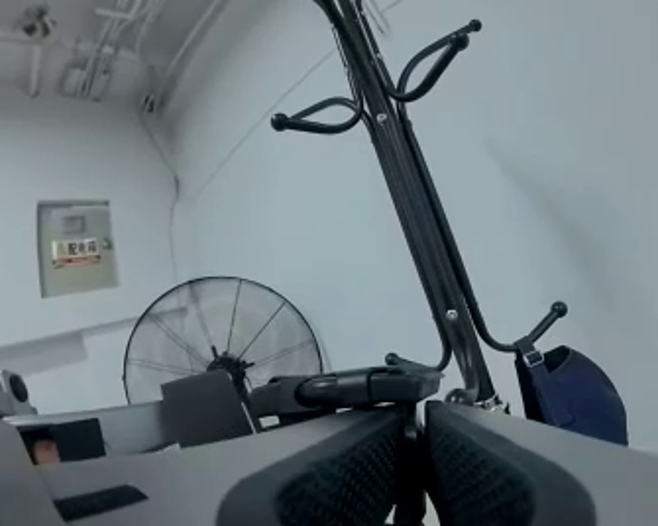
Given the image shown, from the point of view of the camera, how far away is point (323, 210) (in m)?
1.251

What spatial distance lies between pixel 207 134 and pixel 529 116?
190.7cm

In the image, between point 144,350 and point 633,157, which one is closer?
point 633,157

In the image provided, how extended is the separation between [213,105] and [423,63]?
149.5 cm

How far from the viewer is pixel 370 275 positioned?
3.658 ft

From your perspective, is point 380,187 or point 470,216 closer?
point 470,216

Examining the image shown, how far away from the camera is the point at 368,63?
0.352 metres

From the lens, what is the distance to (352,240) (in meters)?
1.160

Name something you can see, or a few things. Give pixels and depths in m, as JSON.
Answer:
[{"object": "rack", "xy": [419, 210], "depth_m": 0.336}]

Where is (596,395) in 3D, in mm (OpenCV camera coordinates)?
(296, 161, 237)

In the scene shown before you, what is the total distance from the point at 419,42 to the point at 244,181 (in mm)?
1119

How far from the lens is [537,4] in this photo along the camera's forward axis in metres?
0.601

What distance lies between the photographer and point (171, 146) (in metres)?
2.341

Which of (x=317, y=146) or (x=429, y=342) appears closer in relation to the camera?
(x=429, y=342)

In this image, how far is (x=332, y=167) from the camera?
120.0 centimetres

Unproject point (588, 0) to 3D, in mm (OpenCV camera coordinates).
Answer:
(725, -822, 489)

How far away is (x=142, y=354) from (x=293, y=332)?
0.670 m

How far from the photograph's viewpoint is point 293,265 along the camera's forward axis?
140.2 centimetres
